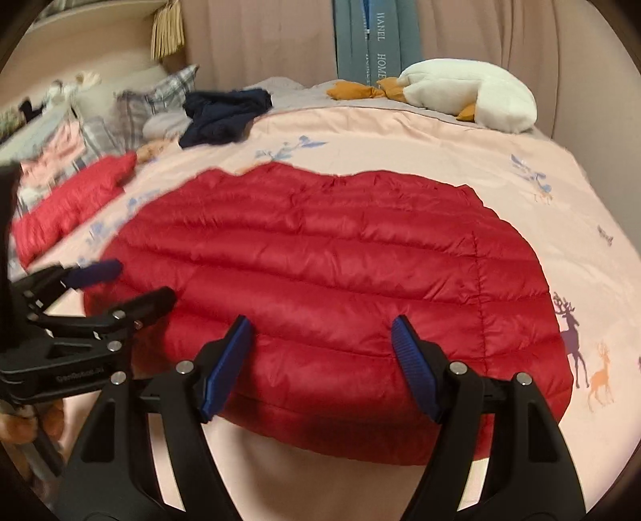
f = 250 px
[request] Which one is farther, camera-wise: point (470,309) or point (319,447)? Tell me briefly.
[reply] Point (470,309).
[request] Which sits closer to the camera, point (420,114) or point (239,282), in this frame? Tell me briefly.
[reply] Point (239,282) is closer.
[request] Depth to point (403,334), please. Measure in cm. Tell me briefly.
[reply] 9.8cm from the camera.
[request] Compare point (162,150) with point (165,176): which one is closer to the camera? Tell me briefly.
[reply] It looks like point (165,176) is nearer.
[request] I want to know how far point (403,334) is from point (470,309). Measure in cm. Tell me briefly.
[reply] 5.4cm
